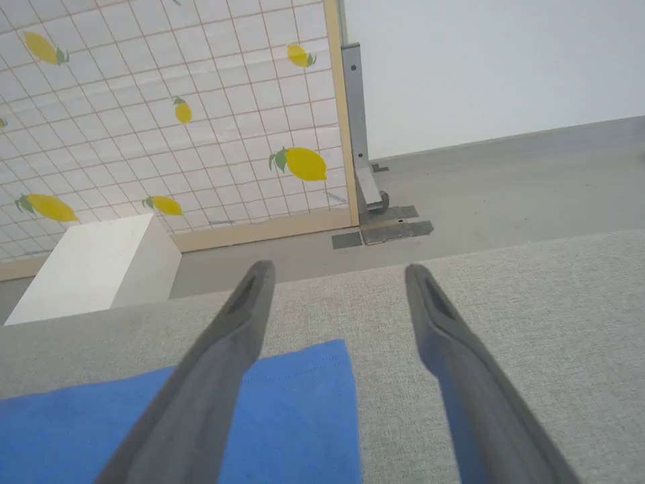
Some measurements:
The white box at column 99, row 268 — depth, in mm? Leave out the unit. 669
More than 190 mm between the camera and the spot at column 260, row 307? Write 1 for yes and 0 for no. 0
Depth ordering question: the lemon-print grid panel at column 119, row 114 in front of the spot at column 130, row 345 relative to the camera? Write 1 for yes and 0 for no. 0
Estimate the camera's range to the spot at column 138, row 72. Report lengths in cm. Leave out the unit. 56.7
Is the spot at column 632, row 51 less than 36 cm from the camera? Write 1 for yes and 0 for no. 0
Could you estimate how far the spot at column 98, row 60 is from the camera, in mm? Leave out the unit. 549
